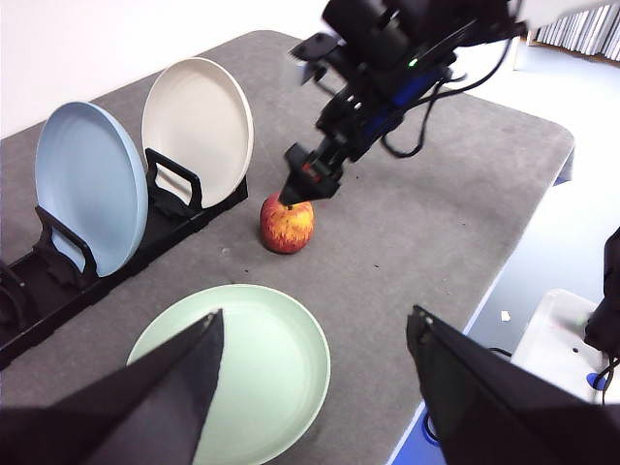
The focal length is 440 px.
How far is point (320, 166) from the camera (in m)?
0.461
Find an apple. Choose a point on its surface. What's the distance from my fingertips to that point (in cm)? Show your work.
Where the fingertips would meet: pixel (316, 321), depth ≈ 13.3 cm
Apple: pixel (287, 223), depth ≈ 53.3 cm
Ahead = object depth - fingertip depth = 53.3 - 13.3 = 40.0 cm
Right of the fingertips ≈ -3.6 cm
Down from the fingertips ≈ -3.9 cm
Distance = √(ahead² + right² + down²) = √(40.0² + (-3.6)² + (-3.9)²) = 40.4 cm
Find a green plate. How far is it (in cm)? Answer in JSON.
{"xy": [241, 379], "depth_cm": 44.2}
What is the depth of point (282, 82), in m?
0.904
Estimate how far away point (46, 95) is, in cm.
79.8
